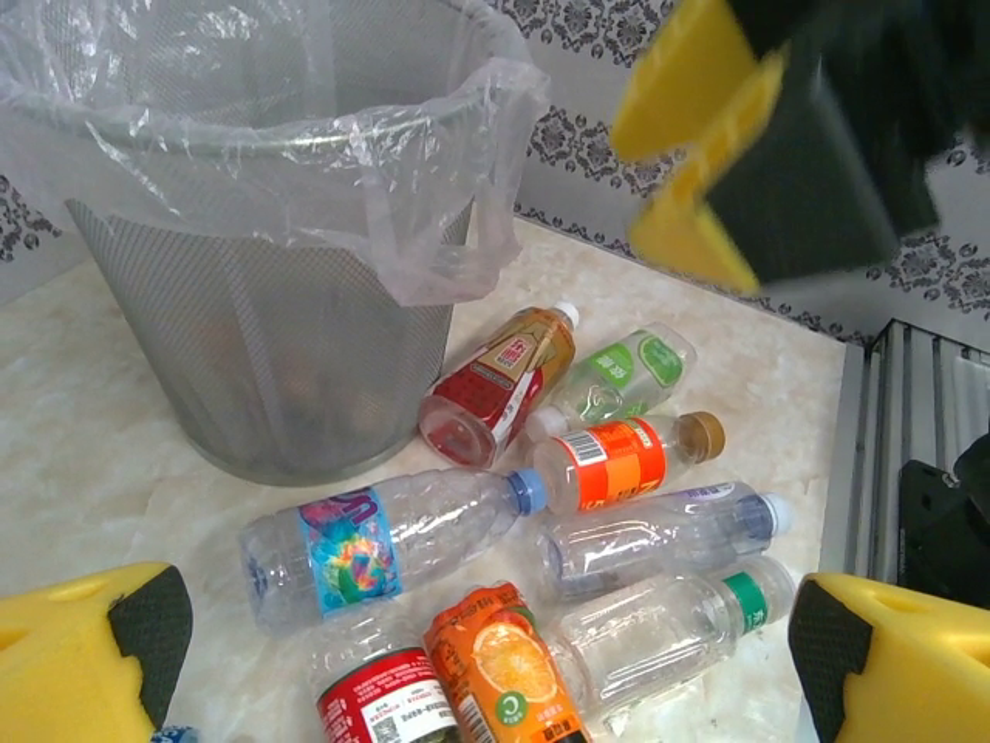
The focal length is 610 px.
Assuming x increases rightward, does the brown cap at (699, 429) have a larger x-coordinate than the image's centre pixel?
yes
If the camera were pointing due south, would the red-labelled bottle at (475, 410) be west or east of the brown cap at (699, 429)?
east
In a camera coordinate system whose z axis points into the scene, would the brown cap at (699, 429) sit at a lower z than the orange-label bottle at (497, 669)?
no
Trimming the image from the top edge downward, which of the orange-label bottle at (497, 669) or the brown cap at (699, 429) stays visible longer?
the orange-label bottle
